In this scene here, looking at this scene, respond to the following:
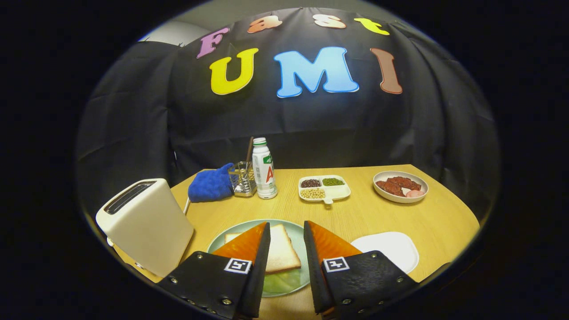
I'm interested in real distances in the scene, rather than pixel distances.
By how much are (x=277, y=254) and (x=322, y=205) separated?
23.2 centimetres

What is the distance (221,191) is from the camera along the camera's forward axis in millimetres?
429

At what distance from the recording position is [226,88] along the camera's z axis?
24.05 inches

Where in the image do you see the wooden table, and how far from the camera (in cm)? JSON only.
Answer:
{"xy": [355, 218], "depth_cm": 30.9}

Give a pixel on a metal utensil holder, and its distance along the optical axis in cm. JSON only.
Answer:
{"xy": [243, 180], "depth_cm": 45.9}

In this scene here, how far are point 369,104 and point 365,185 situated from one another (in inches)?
15.49

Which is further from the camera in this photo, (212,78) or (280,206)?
(212,78)

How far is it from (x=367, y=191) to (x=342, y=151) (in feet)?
0.852

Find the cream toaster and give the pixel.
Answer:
[142, 222]

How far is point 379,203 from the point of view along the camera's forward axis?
1.143ft

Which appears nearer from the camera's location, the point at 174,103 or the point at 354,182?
the point at 354,182

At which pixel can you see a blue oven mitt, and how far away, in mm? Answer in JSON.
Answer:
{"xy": [211, 183], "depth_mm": 437}

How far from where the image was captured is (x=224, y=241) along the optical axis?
0.711 ft

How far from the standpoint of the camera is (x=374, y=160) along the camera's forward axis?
60.7cm

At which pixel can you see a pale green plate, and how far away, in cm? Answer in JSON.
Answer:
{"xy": [222, 238], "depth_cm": 22.3}

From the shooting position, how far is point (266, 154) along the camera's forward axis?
0.409 meters

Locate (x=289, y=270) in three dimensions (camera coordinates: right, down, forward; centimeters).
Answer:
(0.1, 17.6, 16.1)

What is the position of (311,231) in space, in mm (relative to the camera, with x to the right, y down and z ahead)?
(20, 68, 117)

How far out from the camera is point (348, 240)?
23.9 centimetres

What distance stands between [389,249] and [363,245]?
0.056m

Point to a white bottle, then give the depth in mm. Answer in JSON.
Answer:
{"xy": [264, 169], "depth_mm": 413}

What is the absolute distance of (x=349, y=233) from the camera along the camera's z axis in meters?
0.260

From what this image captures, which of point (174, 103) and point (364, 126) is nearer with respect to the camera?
point (364, 126)
